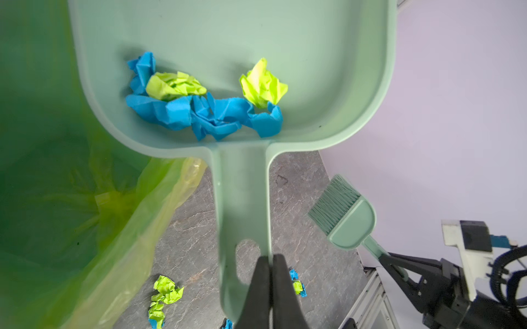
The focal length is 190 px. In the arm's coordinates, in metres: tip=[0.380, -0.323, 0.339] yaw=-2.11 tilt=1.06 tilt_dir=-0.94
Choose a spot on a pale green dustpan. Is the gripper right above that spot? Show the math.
Pale green dustpan: at (228, 37)
Going straight down, the gripper lands at: (265, 269)
Offset right in the image ≈ -0.041 m
Offset up in the image ≈ 0.114 m
Image right, in the arm's axes = (cos(yaw), sin(yaw)) = (cos(-2.11), sin(-2.11)) = (-0.513, -0.858)
Image up, in the arm's axes = (-sin(yaw), cos(yaw)) = (0.858, -0.513)
Move = offset right * image right + offset up * image up = -0.041 * (-0.513, -0.858) + 0.114 * (0.858, -0.513) = (0.119, -0.023) m
Target = tip + move = (0.380, -0.323) + (0.119, -0.023) = (0.499, -0.346) m
Length of the move = sqrt(0.119^2 + (-0.023)^2) = 0.121 m
Lined up (within 0.02 m)? 0.121 >= 0.02, so no
